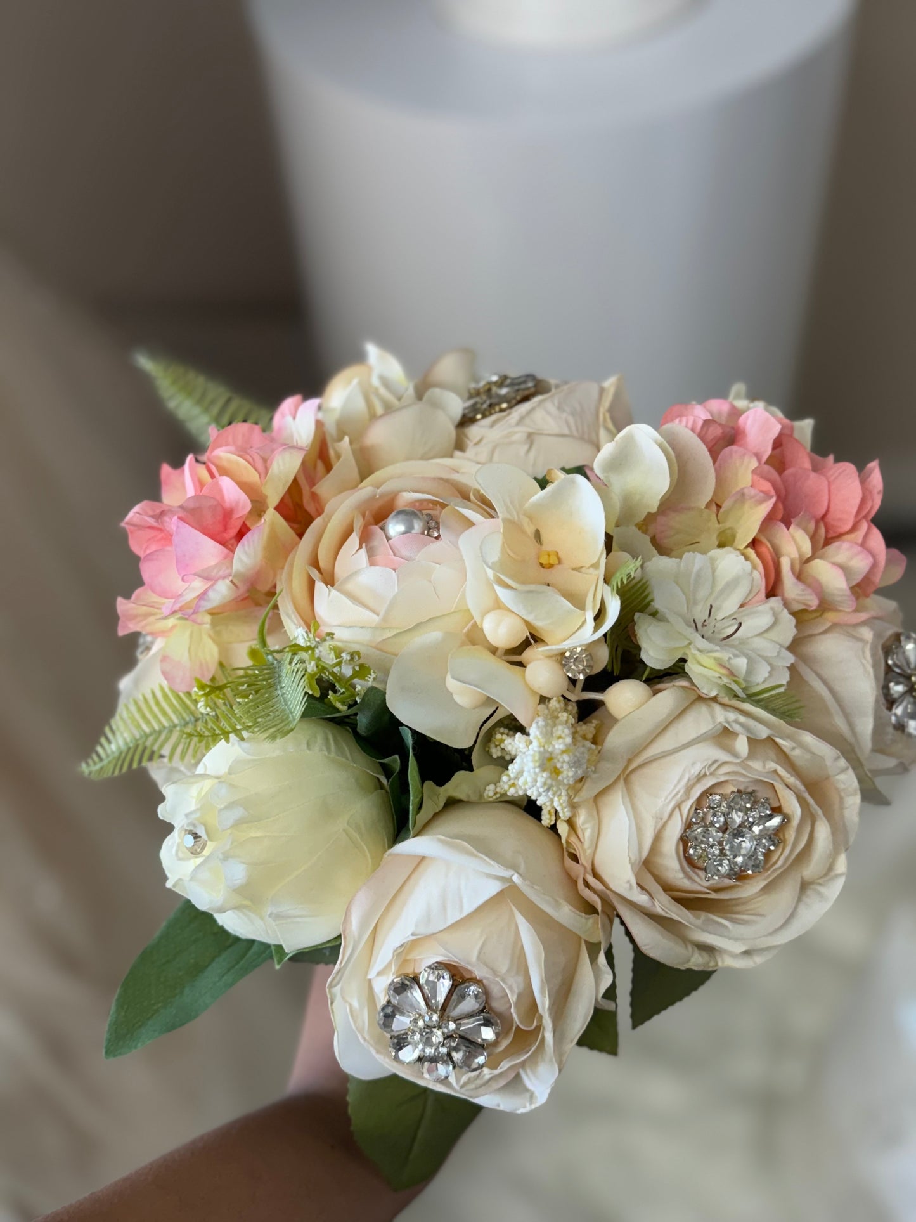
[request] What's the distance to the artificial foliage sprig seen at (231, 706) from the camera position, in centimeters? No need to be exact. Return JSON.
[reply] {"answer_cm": 52}
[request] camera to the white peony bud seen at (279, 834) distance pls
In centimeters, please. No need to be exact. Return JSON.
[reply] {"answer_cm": 50}
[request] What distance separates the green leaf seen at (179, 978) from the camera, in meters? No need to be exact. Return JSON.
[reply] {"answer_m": 0.55}
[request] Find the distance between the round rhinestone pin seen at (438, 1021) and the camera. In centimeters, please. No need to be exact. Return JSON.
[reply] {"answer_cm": 49}
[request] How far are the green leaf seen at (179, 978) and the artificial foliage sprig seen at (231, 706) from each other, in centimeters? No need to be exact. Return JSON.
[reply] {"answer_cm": 10}
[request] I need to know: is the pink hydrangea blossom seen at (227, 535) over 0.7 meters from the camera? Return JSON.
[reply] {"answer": false}
